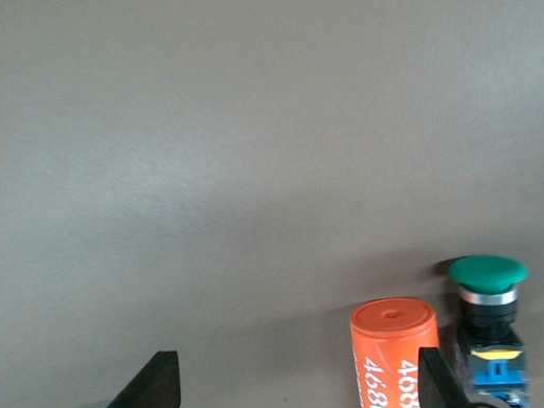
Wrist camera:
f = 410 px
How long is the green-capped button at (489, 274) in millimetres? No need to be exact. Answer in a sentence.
In real life, the green-capped button at (489, 274) is about 38 mm long.
